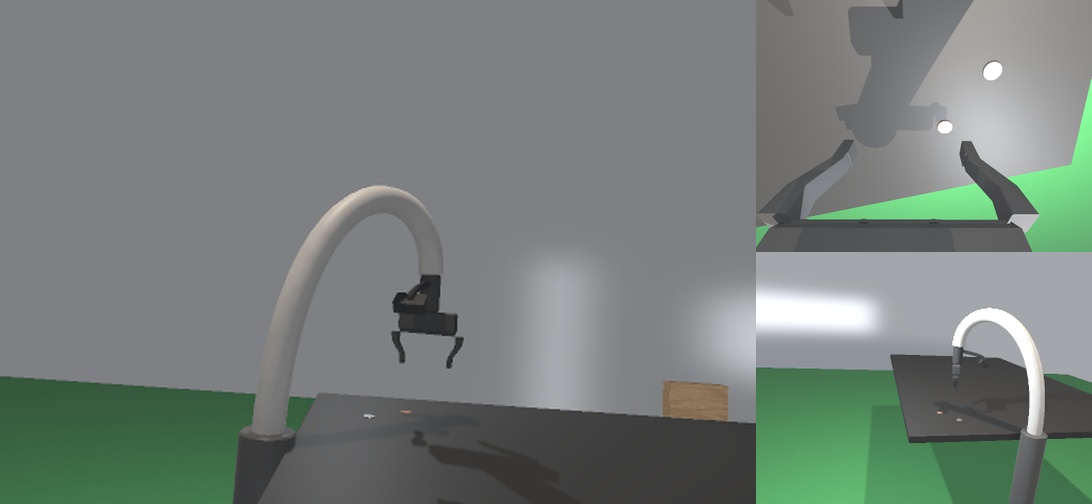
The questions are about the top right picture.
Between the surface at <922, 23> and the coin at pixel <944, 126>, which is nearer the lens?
The surface at <922, 23> is in front.
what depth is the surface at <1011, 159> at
I'd estimate 31.3 cm.
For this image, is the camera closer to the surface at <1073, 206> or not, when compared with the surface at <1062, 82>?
No
